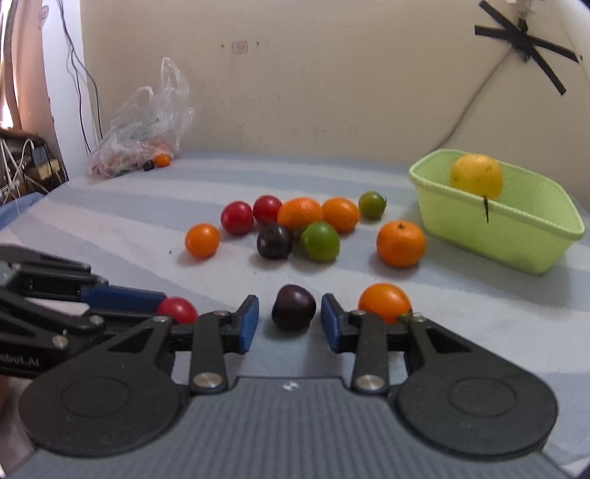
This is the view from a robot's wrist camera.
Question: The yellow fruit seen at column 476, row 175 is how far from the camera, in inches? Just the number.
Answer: 9.5

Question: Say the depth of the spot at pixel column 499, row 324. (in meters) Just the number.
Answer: 0.141

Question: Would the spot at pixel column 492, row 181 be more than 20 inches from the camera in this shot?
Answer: no

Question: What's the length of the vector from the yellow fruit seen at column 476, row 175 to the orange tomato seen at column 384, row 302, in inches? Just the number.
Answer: 8.3

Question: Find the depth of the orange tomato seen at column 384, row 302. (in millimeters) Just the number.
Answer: 140

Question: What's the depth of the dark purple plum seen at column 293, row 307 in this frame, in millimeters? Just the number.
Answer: 151

